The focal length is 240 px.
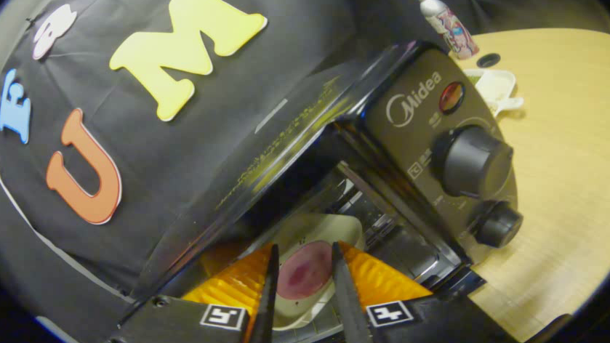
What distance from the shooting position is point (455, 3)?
1.565 feet

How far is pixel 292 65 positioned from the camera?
1.586ft

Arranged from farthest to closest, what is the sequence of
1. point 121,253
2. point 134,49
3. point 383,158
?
point 121,253 > point 134,49 > point 383,158

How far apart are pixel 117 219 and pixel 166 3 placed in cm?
68.2

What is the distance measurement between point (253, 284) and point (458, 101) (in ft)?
0.427

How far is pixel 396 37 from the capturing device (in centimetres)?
50.3

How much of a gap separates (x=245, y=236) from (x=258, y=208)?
21 mm

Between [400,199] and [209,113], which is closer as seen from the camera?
[400,199]

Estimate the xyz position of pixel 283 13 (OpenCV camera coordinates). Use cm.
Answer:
(-4.9, -42.3, 43.5)

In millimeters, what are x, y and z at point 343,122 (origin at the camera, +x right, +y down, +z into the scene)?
(15, -21, 86)

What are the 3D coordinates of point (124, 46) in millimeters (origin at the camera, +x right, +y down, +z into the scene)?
(-461, -349, 378)

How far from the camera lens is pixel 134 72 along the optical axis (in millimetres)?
410

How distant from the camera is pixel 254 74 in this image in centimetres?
47.6

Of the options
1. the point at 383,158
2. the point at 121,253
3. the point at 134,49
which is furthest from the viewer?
the point at 121,253

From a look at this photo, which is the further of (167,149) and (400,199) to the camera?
(167,149)

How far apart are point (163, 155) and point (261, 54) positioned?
0.357 m

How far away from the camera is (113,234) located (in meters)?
0.509

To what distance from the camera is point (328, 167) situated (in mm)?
99

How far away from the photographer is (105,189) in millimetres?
456

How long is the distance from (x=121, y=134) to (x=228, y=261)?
0.548m

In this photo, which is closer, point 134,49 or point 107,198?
point 134,49

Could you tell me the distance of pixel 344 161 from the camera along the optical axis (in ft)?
0.322
